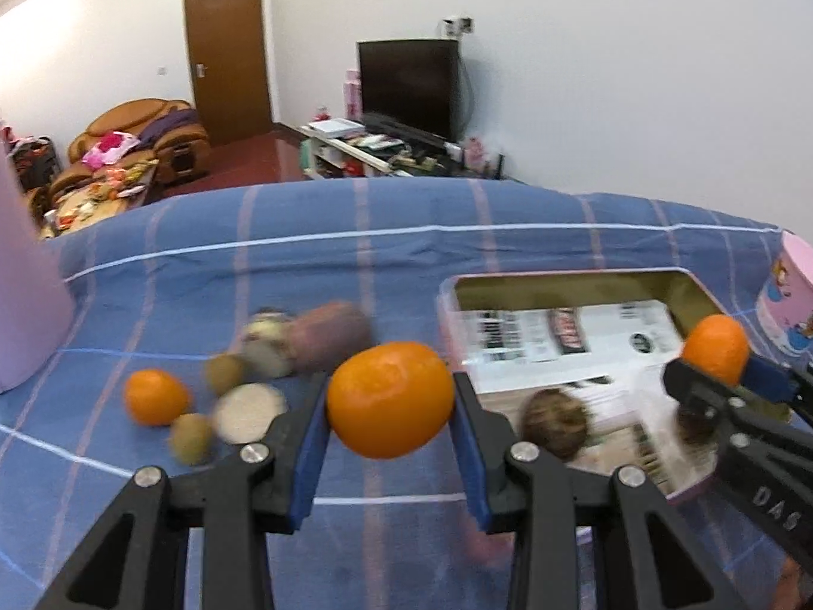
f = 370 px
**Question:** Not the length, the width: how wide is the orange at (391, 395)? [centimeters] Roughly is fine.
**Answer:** 4 centimeters

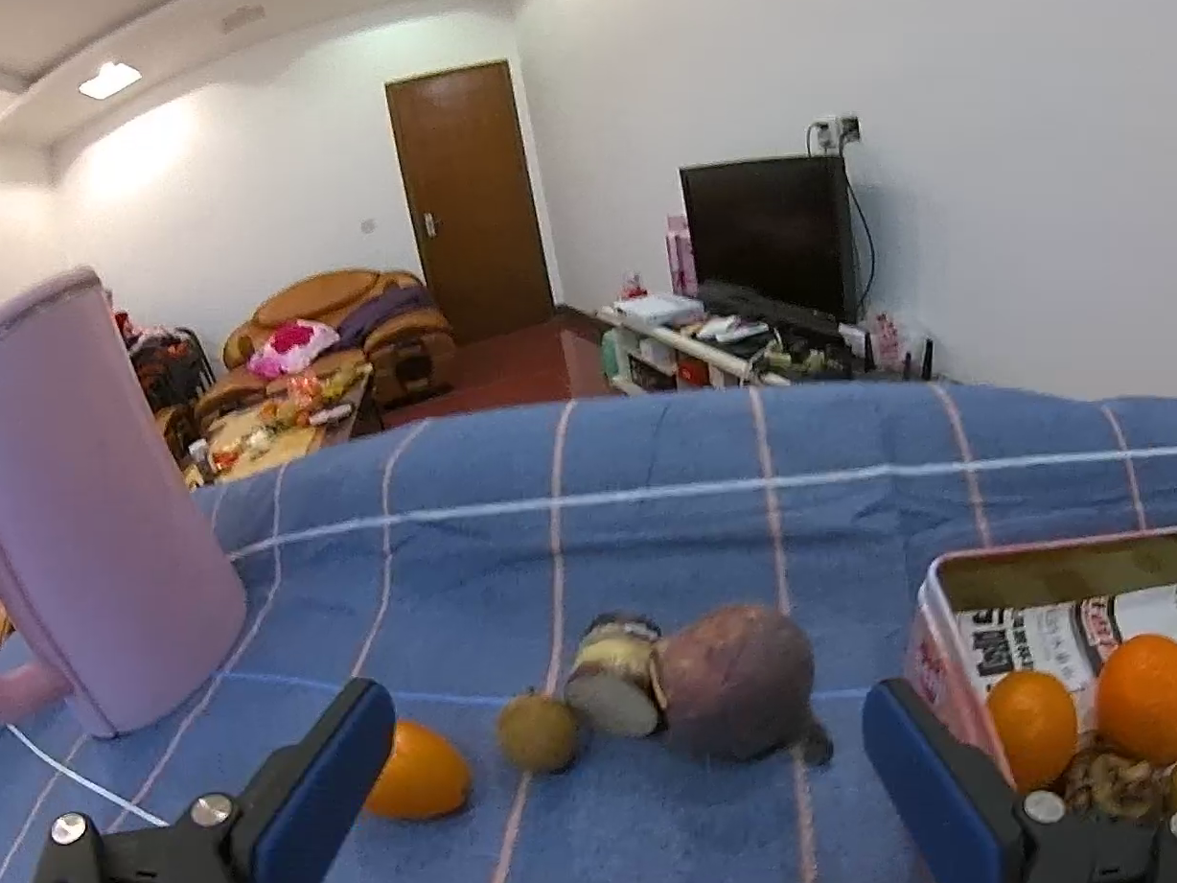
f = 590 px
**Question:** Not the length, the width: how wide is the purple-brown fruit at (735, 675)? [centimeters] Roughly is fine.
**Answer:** 5 centimeters

